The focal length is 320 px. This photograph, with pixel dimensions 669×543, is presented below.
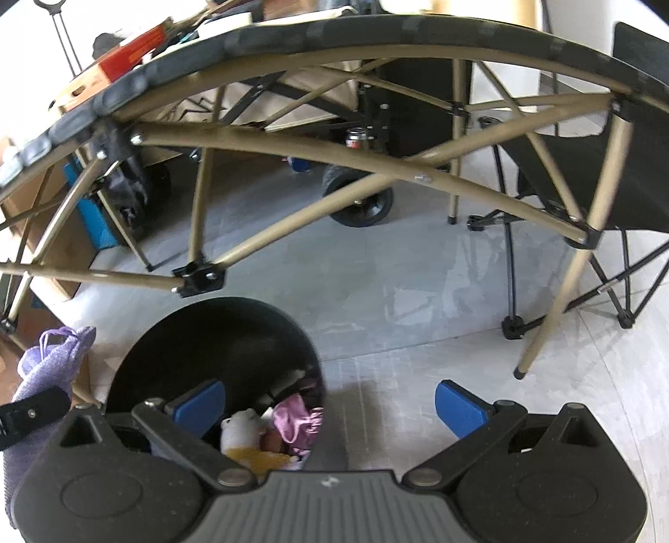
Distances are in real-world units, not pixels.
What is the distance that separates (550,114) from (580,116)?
34mm

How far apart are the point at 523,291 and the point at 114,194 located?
995mm

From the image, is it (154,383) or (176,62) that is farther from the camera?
(154,383)

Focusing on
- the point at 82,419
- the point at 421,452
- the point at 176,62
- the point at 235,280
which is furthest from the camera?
the point at 235,280

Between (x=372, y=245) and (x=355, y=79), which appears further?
(x=372, y=245)

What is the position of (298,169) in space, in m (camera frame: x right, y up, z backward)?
(-0.121, 0.349, -1.060)

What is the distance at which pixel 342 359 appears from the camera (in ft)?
1.83

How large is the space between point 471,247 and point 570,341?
314 millimetres

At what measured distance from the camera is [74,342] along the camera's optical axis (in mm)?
153

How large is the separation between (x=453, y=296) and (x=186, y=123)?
0.57m

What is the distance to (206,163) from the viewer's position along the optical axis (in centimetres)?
35.1

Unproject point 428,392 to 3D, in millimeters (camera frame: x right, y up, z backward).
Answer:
(155, -195, -489)

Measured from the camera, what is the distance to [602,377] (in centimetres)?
43.2

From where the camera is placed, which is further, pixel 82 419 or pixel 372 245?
pixel 372 245

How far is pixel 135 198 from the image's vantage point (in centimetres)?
71.1

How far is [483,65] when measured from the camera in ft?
1.28

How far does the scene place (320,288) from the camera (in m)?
0.68

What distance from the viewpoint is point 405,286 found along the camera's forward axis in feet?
2.15

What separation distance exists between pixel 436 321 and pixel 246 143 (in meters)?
0.50

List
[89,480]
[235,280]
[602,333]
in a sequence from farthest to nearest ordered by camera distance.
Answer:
[235,280] → [602,333] → [89,480]

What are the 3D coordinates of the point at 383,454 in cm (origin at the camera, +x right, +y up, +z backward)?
(7.5, -27.3, -42.7)

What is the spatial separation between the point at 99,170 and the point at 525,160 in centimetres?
56.4

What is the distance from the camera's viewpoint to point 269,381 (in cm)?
42.4
